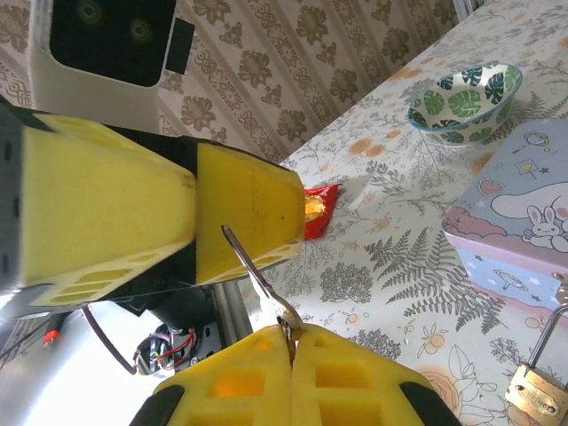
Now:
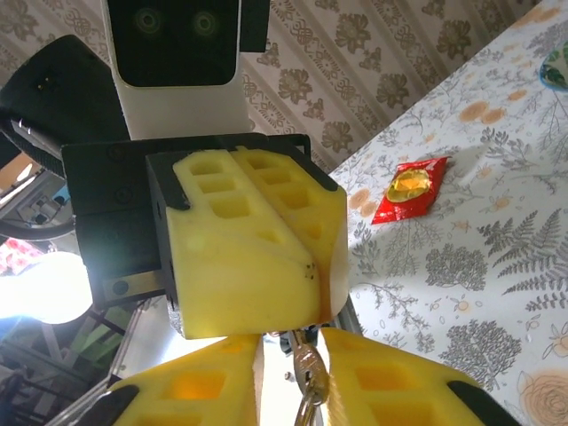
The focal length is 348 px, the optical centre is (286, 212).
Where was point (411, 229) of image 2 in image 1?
[307, 251]
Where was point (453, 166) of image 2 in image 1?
[344, 193]
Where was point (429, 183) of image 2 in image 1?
[323, 207]
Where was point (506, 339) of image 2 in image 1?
[388, 344]
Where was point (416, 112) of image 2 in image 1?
[313, 145]
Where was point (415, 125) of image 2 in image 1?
[312, 157]
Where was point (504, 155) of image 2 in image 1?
[385, 183]
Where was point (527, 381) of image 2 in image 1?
hidden
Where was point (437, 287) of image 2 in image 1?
[331, 302]
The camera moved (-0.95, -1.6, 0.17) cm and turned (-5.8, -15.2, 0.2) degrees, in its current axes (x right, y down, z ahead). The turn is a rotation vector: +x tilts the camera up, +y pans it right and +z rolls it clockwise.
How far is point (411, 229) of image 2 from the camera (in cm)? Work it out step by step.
Match in image 1: (307, 251)
Lens distortion: small
With the camera's turn undone = (307, 251) rotated by (5.8, 15.2, -0.2) degrees = (403, 216)
Shift in y = 216 - 229 = -13 px
Pixels from centre = 216 - 212 = 4 px
Depth = (focal length * move down - pixels from centre * move ahead) / shift = (348 * (-1.6) - 4 * 0.17) / (-13) = (-556.8 - 0.68) / (-13) = -557.48 / (-13) = 42.9 cm
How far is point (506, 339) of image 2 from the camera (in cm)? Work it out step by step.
Match in image 1: (388, 344)
Lens distortion: small
With the camera's turn undone = (388, 344) rotated by (5.8, 15.2, -0.2) degrees = (494, 318)
Shift in y = 318 - 339 = -21 px
Pixels from centre = 318 - 212 = 106 px
Depth = (focal length * move down - pixels from centre * move ahead) / shift = (348 * (-1.6) - 106 * 0.17) / (-21) = (-556.8 - 18.02) / (-21) = -574.82 / (-21) = 27.4 cm
